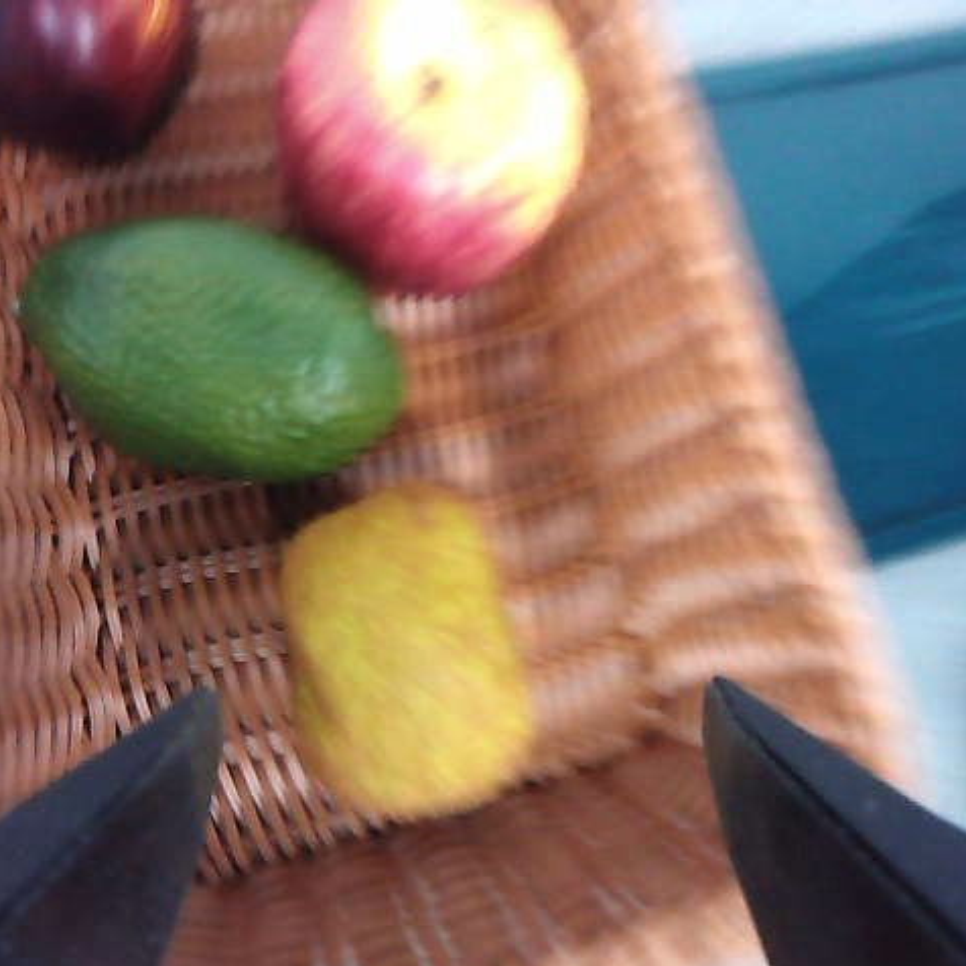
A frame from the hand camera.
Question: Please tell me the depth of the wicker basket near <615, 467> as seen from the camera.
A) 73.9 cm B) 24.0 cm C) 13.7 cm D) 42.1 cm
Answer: B

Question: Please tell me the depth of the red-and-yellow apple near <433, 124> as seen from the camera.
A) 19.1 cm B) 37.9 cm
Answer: A

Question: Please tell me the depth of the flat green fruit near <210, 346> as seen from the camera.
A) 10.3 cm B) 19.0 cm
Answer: B

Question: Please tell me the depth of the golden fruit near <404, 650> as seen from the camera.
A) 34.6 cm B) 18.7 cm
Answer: B

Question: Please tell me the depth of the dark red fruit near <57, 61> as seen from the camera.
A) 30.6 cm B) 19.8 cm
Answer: B

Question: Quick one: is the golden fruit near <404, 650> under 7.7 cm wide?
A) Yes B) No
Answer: A

